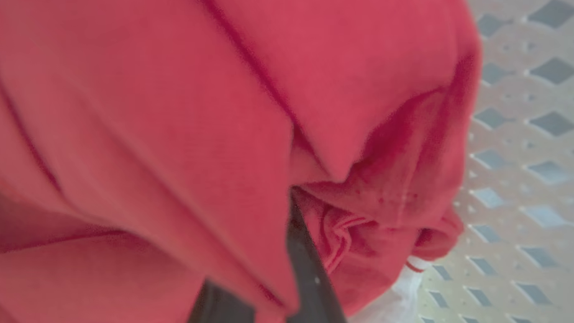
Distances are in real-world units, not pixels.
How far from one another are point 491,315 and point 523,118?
0.069 meters

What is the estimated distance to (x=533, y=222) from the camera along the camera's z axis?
93 mm

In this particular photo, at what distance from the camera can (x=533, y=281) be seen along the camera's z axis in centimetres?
9.4

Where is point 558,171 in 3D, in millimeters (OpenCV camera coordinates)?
(74, 3, 85)

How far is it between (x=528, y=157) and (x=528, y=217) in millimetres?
19

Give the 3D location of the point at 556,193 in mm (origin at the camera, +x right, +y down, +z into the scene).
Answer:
(75, 9, 86)

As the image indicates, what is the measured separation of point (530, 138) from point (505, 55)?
0.024 meters

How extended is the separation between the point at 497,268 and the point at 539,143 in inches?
1.76

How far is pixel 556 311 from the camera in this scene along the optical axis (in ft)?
0.295

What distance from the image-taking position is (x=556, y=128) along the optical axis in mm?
83

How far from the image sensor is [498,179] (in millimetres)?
99

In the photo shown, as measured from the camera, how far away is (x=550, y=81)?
0.266 ft

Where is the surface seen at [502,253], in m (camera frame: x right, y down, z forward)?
(0.071, 0.030, 0.102)

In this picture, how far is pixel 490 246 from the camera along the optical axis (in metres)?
0.105

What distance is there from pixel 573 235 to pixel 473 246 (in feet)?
0.101

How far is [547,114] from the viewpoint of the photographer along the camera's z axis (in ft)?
0.275

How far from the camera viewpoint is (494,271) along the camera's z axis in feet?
0.344
